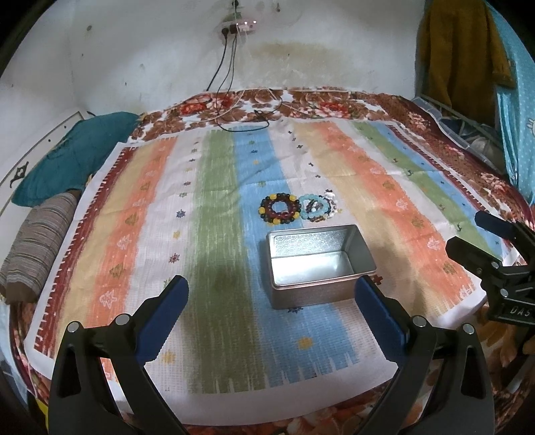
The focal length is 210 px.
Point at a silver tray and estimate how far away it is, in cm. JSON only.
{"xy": [314, 265], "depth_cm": 32.5}
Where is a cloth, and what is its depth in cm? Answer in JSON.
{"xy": [171, 206], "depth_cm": 43.0}
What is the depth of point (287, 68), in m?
0.85
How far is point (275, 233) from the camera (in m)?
0.29
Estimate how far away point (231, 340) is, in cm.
23.6
